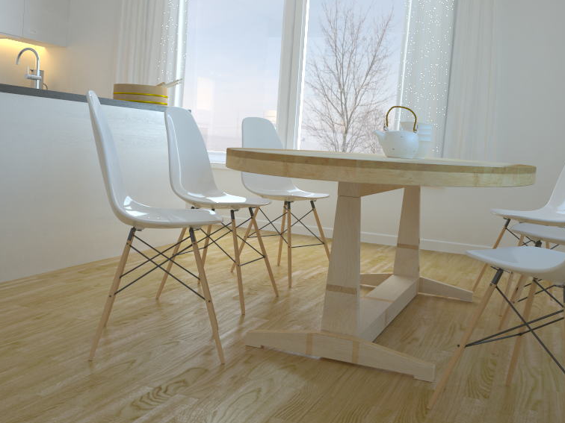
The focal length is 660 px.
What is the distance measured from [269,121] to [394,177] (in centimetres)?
216

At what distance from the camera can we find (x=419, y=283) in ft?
11.7

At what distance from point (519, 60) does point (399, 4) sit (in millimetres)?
1036

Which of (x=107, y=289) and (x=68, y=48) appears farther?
(x=68, y=48)

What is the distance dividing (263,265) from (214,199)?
36.3 inches

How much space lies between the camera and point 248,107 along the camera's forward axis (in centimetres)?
574

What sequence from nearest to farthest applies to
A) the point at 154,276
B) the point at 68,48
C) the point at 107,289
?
the point at 107,289 < the point at 154,276 < the point at 68,48

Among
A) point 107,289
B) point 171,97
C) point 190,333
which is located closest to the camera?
point 190,333

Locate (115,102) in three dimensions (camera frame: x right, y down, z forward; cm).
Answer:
(-99, -64, 384)

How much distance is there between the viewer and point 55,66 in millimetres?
6356

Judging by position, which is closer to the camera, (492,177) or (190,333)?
(492,177)

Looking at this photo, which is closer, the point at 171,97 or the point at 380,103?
the point at 380,103

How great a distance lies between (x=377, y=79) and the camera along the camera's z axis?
532cm

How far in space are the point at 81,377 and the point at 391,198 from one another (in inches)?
141

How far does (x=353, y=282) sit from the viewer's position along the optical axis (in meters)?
2.36

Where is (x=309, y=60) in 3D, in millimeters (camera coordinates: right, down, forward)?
(224, -1278, 5513)

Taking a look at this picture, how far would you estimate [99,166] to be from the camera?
12.4ft

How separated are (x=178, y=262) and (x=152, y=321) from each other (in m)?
1.30

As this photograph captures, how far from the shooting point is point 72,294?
304 cm

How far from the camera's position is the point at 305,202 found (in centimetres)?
552

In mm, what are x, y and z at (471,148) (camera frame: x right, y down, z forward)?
(1400, -473, 4931)

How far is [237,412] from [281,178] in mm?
2245

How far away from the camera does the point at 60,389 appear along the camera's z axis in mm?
1948
